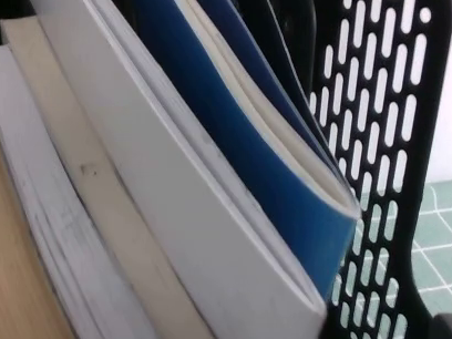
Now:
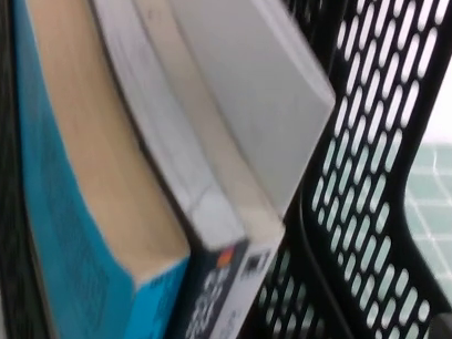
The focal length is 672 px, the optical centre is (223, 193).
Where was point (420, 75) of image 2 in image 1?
[405, 140]
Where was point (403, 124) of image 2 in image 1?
[397, 190]
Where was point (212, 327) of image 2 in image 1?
out of view
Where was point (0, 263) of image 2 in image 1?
out of view
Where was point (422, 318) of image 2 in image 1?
out of view
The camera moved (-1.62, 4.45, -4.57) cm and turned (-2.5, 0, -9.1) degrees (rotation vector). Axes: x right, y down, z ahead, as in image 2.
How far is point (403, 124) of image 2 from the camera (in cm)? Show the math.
Match in image 1: (397, 190)
Lens distortion: small
With the camera's turn undone = (397, 190) rotated by (2.5, 0, 9.1) degrees = (398, 188)
Parallax in y = 188 - 124 = 64 px
Pixels from centre = 188 - 193 = -5 px
Depth = (focal length × move down - pixels from centre × move ahead) / parallax = (672 × 4.45 - (-5) × (-4.57)) / 64 = (2990.4 - 22.85) / 64 = 2967.55 / 64 = 46.4 cm
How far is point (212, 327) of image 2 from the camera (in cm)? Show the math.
Match in image 1: out of view, so can't triangulate
Depth ≈ 23.6 cm
